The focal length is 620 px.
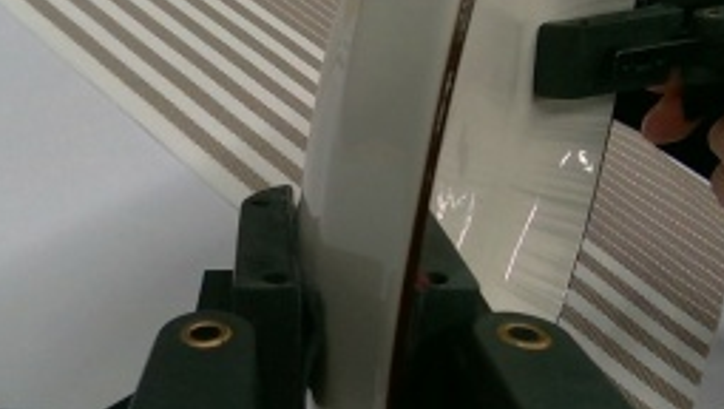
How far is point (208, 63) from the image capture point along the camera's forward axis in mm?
341

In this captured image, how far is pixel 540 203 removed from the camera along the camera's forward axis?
0.221 meters

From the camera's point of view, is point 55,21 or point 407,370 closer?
point 407,370

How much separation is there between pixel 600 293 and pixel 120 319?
0.784 ft

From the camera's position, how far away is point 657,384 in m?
0.305

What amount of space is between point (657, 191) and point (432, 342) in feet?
1.296

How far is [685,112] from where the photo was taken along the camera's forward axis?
0.243m

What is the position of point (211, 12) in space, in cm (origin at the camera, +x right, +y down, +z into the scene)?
(-9.5, -12.1, 37.7)

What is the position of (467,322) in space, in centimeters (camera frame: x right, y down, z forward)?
(1.3, 1.5, 7.9)

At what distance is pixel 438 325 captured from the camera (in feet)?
0.262

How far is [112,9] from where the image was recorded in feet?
1.118

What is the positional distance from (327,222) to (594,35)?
0.155 m

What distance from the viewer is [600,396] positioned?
2.56 inches

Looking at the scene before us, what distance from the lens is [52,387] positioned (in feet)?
0.624

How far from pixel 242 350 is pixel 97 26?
31.2 cm

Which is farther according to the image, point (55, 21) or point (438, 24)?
point (55, 21)

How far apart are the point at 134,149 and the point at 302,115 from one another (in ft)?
0.331

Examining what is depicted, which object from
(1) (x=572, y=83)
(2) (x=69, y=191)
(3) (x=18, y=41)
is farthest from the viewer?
(3) (x=18, y=41)

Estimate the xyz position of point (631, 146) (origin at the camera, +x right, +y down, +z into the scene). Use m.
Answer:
(0.184, -0.040, 0.461)

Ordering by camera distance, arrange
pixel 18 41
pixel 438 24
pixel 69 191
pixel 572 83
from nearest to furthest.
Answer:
pixel 438 24
pixel 572 83
pixel 69 191
pixel 18 41

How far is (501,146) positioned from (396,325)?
0.497 feet

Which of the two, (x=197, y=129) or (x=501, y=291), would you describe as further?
(x=197, y=129)

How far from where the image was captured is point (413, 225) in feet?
0.232
